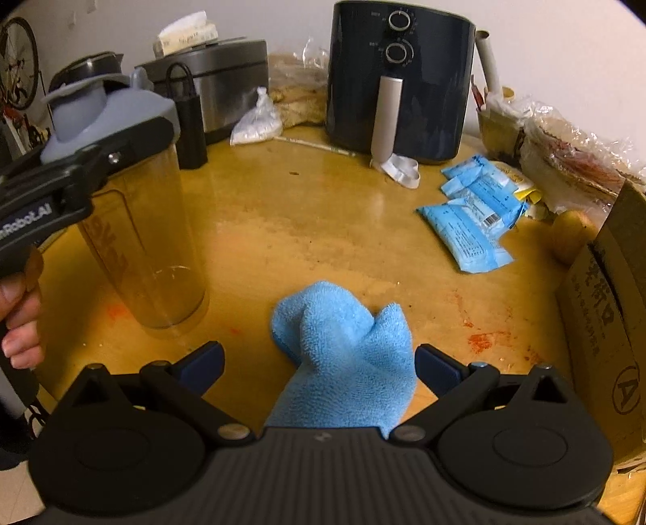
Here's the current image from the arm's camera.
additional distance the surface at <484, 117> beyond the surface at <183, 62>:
163 millimetres
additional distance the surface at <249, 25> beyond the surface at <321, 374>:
571 millimetres
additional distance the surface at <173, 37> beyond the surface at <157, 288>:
193 millimetres
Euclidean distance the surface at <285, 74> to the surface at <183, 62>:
376 millimetres
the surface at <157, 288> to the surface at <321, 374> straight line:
134 millimetres
